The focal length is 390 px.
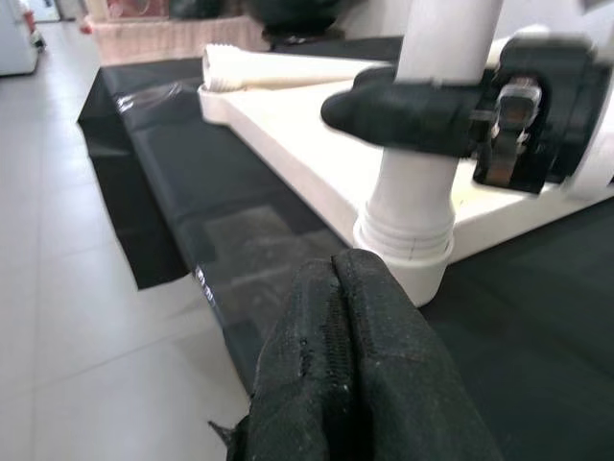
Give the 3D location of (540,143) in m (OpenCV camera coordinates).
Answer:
(0.088, -0.034, 0.147)

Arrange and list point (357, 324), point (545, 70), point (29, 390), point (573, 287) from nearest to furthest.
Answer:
1. point (357, 324)
2. point (545, 70)
3. point (573, 287)
4. point (29, 390)

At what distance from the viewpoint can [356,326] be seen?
6.7 centimetres

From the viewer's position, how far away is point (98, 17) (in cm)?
103.3

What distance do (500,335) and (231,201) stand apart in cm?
22.3

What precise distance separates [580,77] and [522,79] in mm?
19

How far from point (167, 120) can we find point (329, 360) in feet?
1.438

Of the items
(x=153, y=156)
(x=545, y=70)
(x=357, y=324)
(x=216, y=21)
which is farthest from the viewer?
(x=216, y=21)

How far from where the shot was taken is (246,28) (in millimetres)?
1135

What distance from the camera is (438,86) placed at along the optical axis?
0.157 metres

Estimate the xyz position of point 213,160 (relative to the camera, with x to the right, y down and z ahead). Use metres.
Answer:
(-0.095, -0.070, 0.378)

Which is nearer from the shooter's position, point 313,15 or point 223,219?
point 223,219

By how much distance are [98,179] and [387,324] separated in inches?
32.31

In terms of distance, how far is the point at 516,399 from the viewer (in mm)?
192

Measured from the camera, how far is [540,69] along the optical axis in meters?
0.142

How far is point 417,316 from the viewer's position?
0.229 ft

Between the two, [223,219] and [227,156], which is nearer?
[223,219]

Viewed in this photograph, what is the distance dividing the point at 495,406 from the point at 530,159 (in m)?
0.119

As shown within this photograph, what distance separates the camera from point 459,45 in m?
0.149

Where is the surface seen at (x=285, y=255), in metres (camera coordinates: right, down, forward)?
(-0.018, 0.017, 0.280)

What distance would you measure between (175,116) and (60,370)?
0.758 metres

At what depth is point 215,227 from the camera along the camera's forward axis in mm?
301
